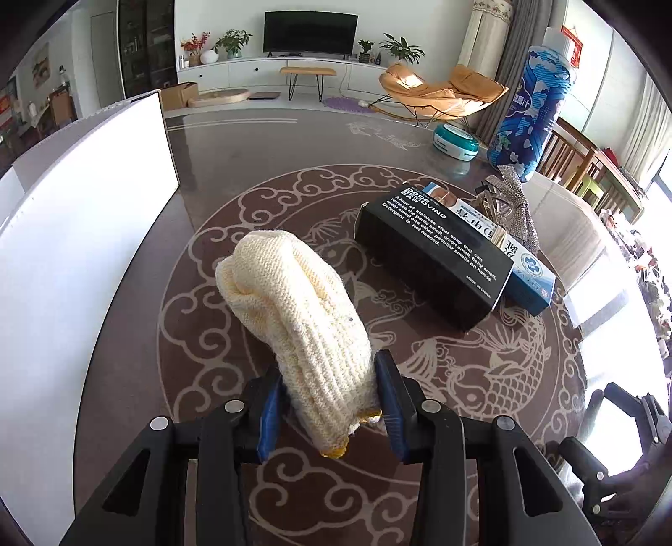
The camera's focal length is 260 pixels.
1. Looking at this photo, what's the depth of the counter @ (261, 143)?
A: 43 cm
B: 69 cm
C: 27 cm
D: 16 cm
C
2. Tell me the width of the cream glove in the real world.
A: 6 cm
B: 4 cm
B
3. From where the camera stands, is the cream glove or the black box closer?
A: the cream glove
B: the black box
A
